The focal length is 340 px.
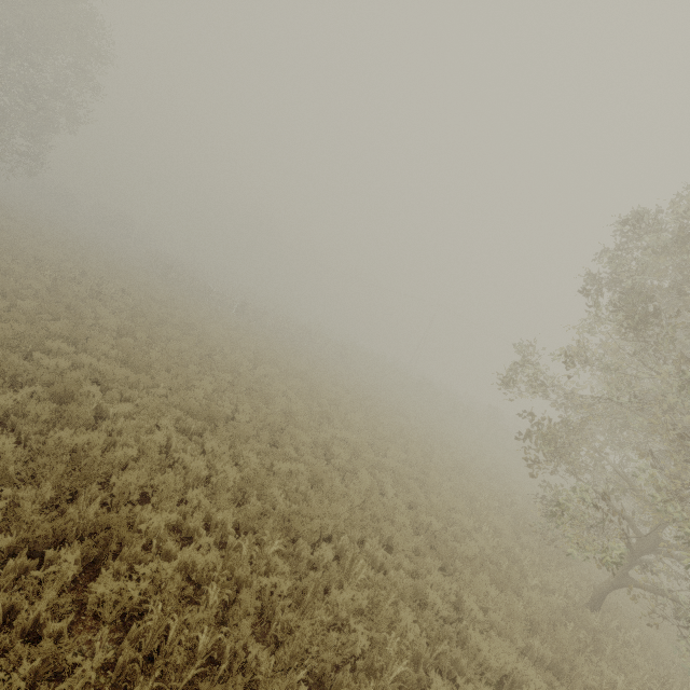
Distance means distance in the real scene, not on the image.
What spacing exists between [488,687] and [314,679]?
3.08 metres

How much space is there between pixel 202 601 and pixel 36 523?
249cm

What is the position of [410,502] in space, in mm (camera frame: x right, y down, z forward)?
(2155, 5218, 11398)

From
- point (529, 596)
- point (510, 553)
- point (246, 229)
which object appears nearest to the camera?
point (529, 596)

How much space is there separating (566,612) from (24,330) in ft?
54.8

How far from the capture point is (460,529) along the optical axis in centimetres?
1080

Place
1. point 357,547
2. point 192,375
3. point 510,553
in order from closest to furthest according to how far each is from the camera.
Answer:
1. point 357,547
2. point 510,553
3. point 192,375

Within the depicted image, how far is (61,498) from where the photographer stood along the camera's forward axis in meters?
5.37

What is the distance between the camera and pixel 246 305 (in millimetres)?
31703

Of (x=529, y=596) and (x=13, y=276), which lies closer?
(x=529, y=596)

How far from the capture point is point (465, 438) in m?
25.1

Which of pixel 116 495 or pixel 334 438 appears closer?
pixel 116 495

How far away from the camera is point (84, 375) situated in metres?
9.16

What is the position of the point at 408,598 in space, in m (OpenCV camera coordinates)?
(1.26, 5.08, 6.90)

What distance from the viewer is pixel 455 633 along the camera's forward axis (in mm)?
6836

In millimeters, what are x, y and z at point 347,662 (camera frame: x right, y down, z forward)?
(42, 4914, 5340)

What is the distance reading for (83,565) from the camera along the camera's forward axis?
4918 millimetres

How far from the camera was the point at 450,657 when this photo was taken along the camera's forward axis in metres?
6.02

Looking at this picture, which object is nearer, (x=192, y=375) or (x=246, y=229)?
(x=192, y=375)

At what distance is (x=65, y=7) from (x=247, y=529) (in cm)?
3340

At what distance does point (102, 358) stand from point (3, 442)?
15.4ft

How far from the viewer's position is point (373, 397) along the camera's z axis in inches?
898
